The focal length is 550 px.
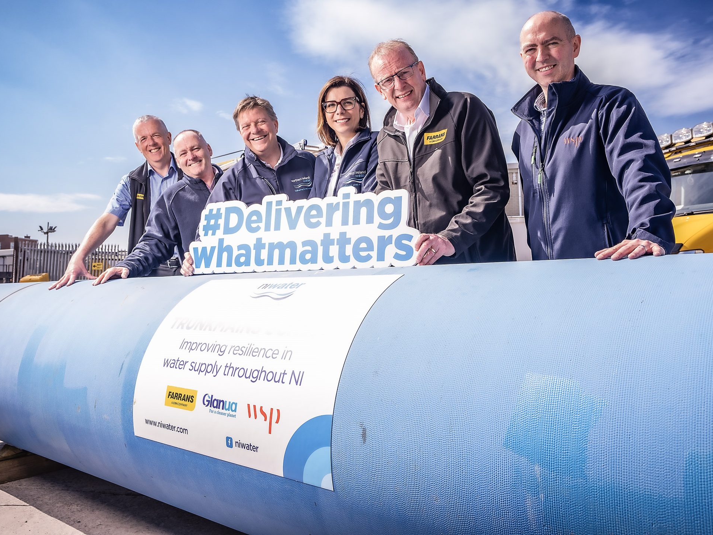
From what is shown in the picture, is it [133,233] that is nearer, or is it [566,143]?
[566,143]

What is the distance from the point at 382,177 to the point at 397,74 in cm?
45

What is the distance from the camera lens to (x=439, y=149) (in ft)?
7.61

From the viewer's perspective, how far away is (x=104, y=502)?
8.87ft

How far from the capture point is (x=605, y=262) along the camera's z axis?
1447 mm

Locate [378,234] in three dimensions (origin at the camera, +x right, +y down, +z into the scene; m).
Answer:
(0.08, -0.12, 2.05)

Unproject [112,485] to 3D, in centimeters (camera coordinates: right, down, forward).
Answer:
(-130, 116, 297)

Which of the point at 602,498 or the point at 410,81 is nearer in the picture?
the point at 602,498

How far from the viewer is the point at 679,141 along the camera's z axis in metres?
4.99

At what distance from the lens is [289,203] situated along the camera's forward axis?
234 cm

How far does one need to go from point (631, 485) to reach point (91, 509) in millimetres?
2469

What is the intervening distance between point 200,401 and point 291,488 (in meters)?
0.43

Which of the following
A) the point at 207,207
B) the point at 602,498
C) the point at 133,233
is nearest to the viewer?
the point at 602,498

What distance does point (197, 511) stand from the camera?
1.95 metres

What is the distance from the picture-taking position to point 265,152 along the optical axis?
3188 mm

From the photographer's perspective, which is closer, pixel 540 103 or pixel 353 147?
pixel 540 103

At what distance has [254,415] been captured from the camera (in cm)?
159

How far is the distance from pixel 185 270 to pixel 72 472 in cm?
148

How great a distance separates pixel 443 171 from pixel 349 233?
52 cm

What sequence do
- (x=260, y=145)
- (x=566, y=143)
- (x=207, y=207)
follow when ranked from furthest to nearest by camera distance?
(x=260, y=145)
(x=207, y=207)
(x=566, y=143)

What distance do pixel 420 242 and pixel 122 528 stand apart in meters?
1.78

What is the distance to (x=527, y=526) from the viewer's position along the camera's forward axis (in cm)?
116

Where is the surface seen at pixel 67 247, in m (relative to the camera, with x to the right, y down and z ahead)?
(-11.16, -0.76, 21.61)
